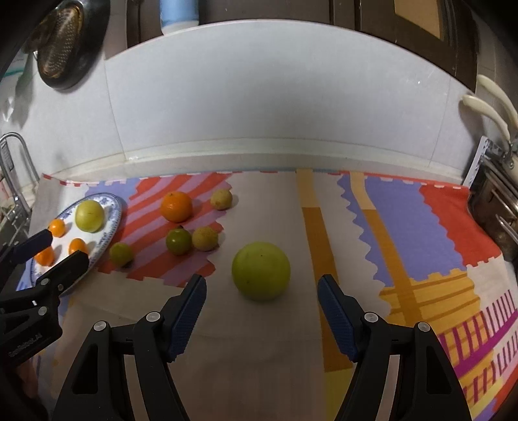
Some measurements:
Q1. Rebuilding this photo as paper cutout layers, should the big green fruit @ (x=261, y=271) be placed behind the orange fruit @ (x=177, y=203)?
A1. no

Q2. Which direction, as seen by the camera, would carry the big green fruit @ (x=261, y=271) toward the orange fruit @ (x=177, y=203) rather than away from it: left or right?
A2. left

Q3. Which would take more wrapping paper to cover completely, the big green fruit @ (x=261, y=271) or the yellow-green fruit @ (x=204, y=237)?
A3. the big green fruit

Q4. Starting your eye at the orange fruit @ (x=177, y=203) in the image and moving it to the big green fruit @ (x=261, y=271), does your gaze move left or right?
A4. right

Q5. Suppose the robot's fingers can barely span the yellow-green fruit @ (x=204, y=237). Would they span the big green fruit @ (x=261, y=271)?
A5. no

